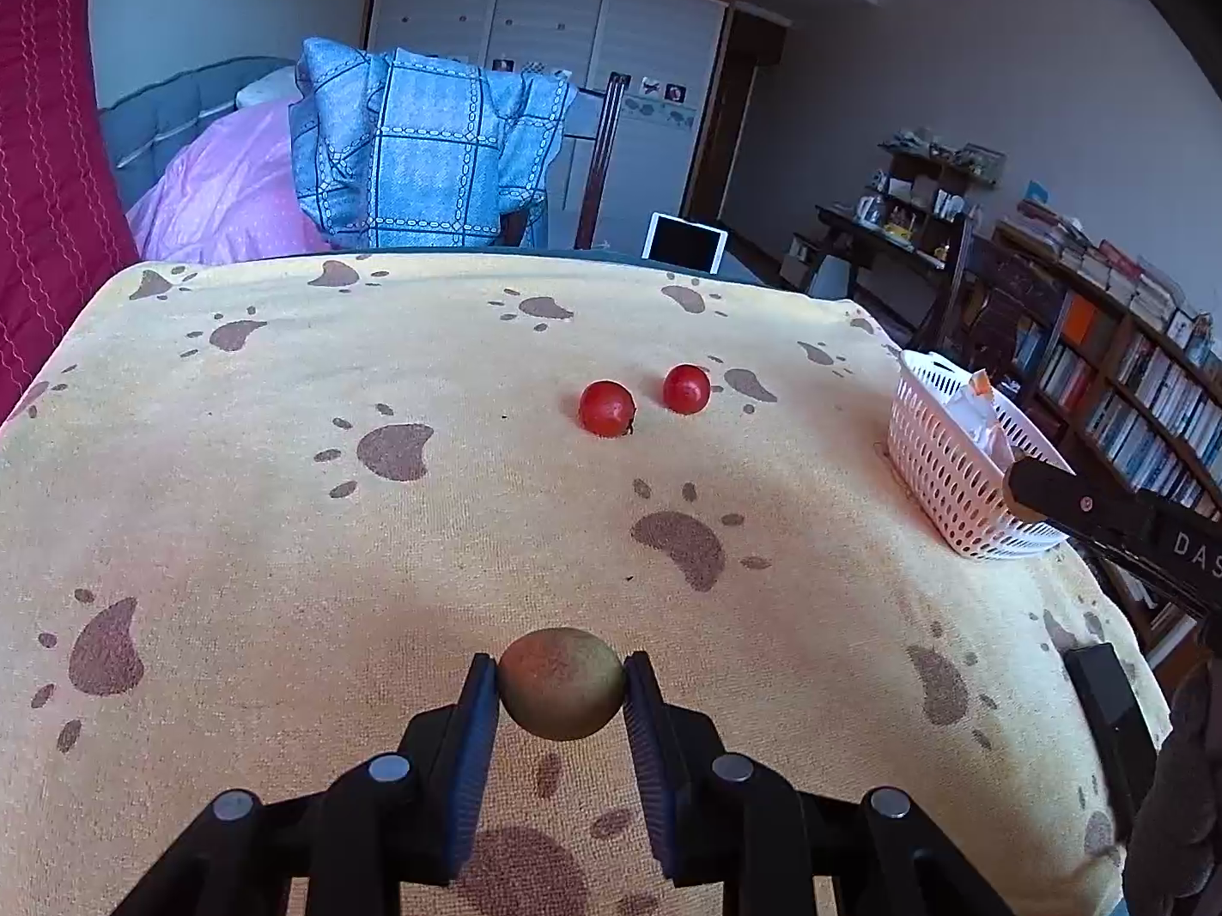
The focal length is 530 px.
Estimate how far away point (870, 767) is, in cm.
16.7
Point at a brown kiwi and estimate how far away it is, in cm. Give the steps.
Pixel: (562, 685)
Edge pixels: (498, 684), (624, 684)
Size in the image = 624 - 498 = 126 px
Actual size: about 2.8 cm
Distance from the camera = focal length * actual size / size in the image = 530 * 2.8 / 126 = 11.8 cm
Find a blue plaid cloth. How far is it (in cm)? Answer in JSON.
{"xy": [410, 150], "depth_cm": 51.2}
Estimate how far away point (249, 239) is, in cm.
79.1
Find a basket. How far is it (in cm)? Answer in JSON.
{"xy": [953, 480], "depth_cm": 24.6}
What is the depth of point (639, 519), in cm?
23.9
